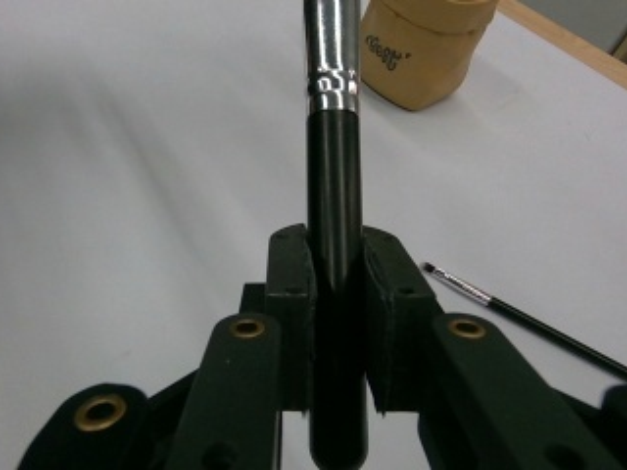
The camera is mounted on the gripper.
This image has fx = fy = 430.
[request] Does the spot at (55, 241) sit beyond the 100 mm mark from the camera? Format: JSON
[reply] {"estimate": true}
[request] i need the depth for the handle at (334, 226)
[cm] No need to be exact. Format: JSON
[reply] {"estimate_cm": 8}
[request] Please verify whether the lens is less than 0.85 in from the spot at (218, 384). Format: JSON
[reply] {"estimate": false}
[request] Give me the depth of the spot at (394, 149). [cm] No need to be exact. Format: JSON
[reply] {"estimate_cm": 28}
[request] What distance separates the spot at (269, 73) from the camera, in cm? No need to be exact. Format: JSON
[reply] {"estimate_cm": 31}
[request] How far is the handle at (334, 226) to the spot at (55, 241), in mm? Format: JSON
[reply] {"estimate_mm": 175}
